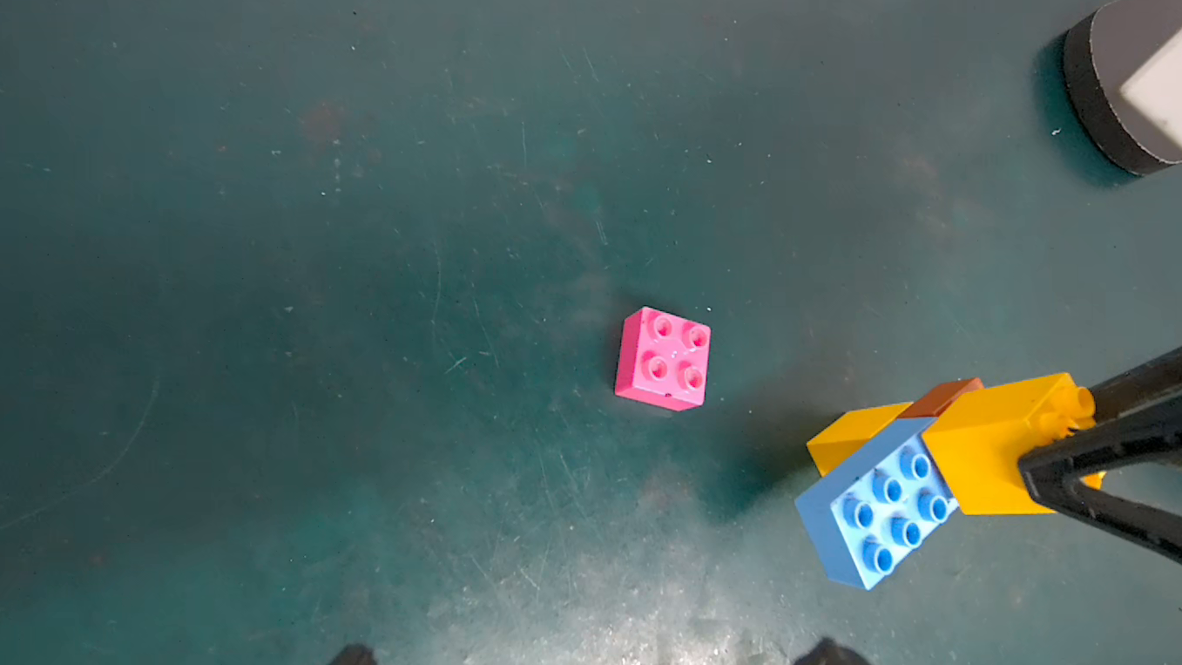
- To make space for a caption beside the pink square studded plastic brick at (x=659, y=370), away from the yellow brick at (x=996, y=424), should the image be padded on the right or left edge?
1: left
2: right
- 1
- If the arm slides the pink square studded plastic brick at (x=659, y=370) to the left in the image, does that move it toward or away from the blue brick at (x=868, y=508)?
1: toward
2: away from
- 2
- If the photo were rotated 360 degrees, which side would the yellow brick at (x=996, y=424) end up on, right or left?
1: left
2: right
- 2
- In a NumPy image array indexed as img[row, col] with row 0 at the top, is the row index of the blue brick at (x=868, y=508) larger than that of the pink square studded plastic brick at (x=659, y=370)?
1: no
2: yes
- 2
